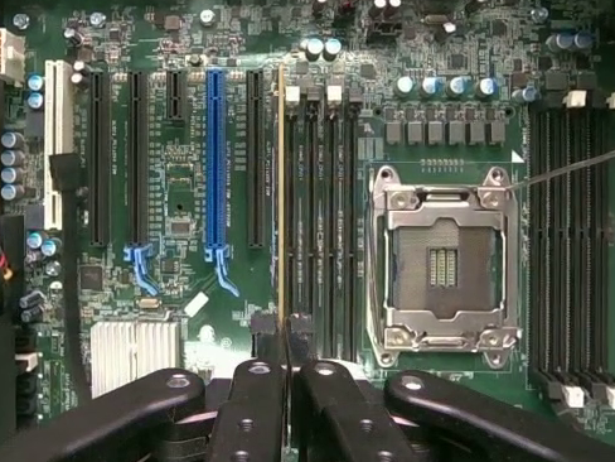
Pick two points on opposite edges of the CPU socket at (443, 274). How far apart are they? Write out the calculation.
Actual size ≈ 8.4 cm
Opposite edges: (442, 186), (444, 351)
Size in pixels = √((444 − 442)² + (351 − 186)²) = 165 px
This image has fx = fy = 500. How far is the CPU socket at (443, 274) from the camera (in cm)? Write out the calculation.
Distance from the camera = focal length × actual size ÷ size in pixels = 500 × 8.4 ÷ 165 = 25.5 cm
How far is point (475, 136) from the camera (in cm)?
24.9
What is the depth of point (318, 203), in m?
0.255
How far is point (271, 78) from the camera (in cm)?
25.8
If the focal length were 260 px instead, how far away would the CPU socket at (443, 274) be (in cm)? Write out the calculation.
Distance from the camera = focal length × actual size ÷ size in pixels = 260 × 8.4 ÷ 165 = 13.2 cm
